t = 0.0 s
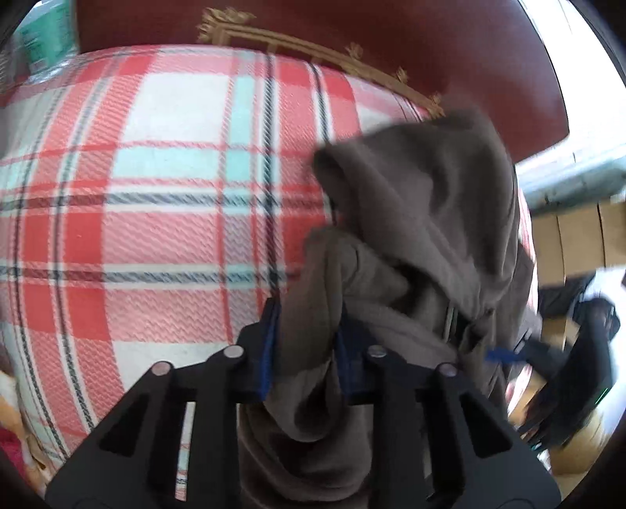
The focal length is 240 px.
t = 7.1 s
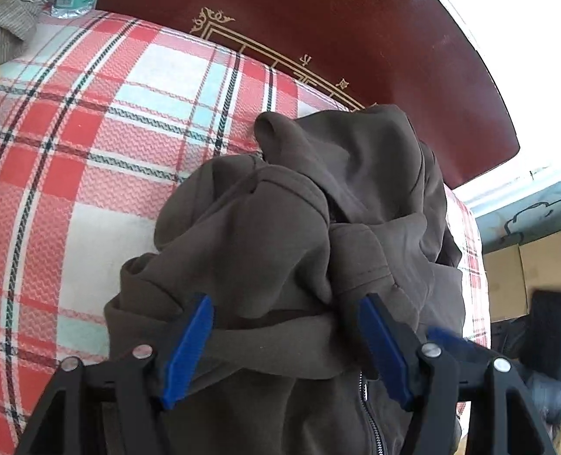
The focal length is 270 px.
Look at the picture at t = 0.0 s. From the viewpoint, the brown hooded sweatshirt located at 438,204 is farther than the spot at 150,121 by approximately 4 cm.
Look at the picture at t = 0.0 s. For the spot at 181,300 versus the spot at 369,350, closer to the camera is the spot at 369,350.
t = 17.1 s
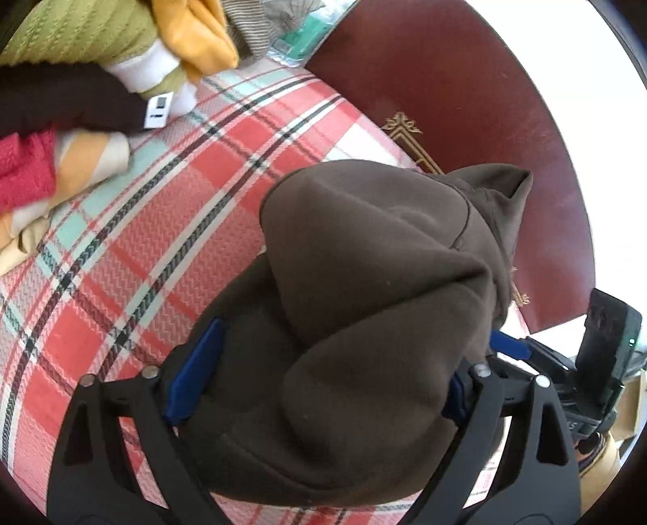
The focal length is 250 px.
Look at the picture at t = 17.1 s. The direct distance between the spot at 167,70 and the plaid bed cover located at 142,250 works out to 12 cm.
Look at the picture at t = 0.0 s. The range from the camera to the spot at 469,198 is 18 cm.
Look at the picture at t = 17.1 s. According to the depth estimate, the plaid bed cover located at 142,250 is 13 cm from the camera.
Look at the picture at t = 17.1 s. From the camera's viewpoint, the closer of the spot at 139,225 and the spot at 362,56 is the spot at 139,225.
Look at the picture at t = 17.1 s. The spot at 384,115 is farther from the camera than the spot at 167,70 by 26 cm.
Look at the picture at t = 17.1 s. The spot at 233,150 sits 19 cm from the camera.
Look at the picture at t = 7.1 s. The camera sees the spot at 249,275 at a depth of 13 cm.
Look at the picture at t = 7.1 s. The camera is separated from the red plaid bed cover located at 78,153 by 16 cm.
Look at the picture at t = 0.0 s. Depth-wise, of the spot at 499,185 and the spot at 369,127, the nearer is the spot at 499,185.
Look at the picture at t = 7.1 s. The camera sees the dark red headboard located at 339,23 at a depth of 27 cm.
